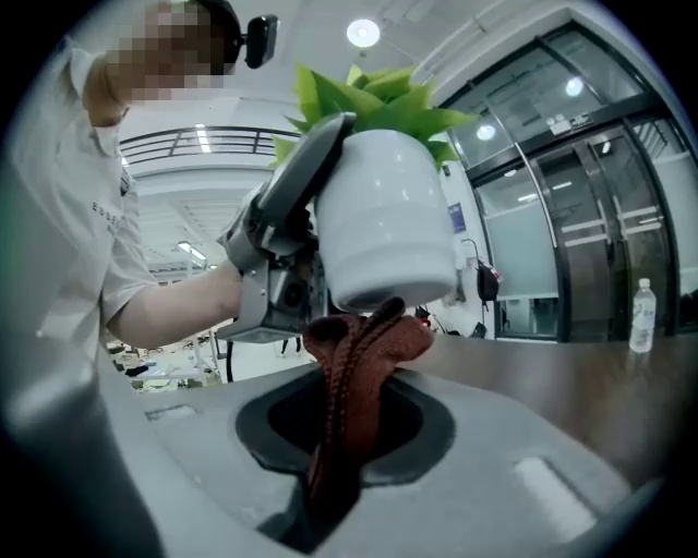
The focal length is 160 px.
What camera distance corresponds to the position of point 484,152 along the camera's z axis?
1.705m

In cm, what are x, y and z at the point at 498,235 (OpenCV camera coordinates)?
(206.0, -60.1, 180.5)

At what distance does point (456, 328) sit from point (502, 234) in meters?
1.490

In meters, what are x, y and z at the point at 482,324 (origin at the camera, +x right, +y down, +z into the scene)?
(1.658, 0.571, 1.719)

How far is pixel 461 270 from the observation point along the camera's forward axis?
2044 millimetres

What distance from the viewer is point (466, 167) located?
199.8 cm

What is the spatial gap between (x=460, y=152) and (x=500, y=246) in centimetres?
168.8

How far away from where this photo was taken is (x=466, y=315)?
2.005m

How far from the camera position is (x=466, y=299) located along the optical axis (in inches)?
79.02

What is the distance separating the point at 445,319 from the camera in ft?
7.484

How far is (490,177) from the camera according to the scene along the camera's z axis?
1.737 meters

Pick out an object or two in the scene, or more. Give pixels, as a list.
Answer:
- white flower pot [387, 230]
- soft reddish cloth [365, 344]

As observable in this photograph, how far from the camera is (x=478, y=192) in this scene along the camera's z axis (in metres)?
1.968
